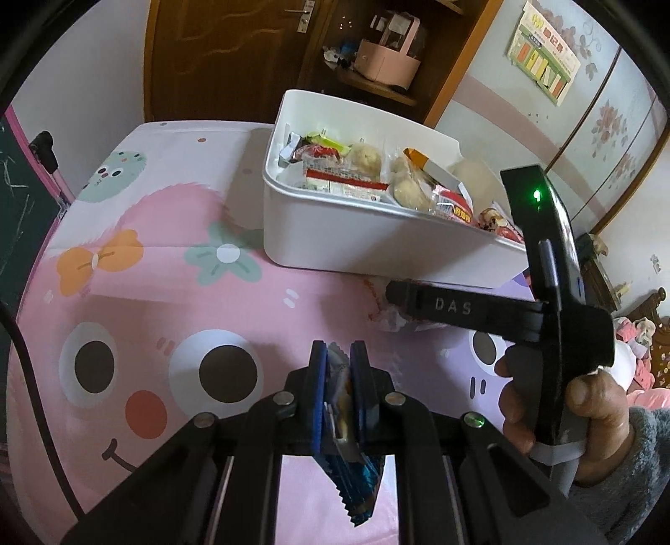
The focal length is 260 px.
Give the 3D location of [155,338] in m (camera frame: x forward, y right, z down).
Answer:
(0.153, -0.129, 0.039)

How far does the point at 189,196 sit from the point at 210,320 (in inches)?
5.82

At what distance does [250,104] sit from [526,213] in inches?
56.67

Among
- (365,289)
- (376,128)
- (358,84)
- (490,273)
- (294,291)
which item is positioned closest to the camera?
(294,291)

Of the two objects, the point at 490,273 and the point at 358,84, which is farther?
the point at 358,84

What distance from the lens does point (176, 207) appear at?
220 mm

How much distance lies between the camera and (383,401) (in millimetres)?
73

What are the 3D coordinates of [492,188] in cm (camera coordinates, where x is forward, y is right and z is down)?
(31.0, 23.7, -14.2)

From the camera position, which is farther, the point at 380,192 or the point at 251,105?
the point at 251,105

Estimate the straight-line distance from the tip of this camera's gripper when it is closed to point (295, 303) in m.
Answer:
0.080

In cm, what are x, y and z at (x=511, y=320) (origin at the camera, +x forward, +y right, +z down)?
(9.7, 8.2, 1.7)

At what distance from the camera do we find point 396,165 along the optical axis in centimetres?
29.6

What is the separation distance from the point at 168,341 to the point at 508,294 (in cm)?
38.8

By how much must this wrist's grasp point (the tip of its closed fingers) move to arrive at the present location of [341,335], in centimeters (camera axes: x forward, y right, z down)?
(6.8, 0.7, 0.5)

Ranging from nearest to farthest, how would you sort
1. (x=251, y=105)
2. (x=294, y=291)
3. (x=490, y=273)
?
(x=294, y=291) → (x=490, y=273) → (x=251, y=105)

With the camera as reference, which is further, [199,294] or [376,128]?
[376,128]

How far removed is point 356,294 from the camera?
224mm

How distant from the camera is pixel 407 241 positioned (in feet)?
0.633

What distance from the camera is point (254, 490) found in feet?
0.130

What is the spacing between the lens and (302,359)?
7.08 inches

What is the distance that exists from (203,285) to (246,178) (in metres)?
0.149

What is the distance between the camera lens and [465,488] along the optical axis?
4.2 centimetres

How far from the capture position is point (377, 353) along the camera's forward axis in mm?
199

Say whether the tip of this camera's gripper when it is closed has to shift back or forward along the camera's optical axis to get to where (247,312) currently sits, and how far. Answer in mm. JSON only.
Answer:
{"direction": "forward", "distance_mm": 56}

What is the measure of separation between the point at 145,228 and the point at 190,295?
0.317 feet

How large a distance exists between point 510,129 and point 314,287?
107.2 cm

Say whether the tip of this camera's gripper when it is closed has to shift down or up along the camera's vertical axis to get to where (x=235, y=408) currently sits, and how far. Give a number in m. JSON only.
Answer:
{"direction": "down", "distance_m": 0.046}
